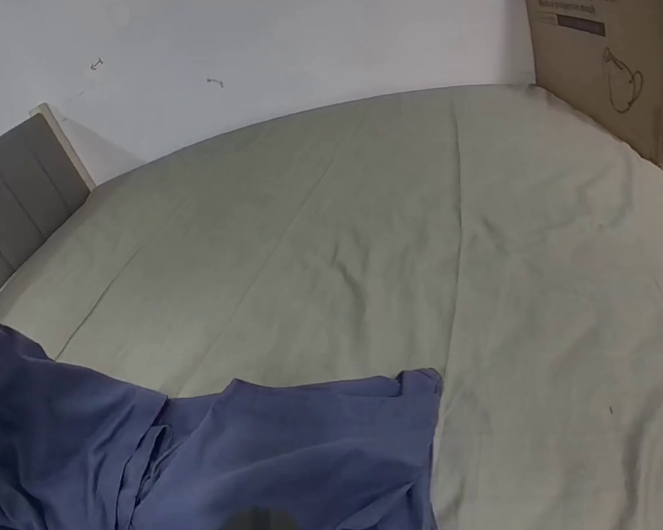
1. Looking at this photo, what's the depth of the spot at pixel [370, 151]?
0.662 m
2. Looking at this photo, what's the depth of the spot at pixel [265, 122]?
1.060 m
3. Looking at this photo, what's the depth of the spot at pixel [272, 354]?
0.325 m
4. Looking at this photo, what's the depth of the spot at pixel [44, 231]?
0.917 m
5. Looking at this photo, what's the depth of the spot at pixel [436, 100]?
0.882 m
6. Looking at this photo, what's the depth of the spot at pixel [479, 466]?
0.210 m
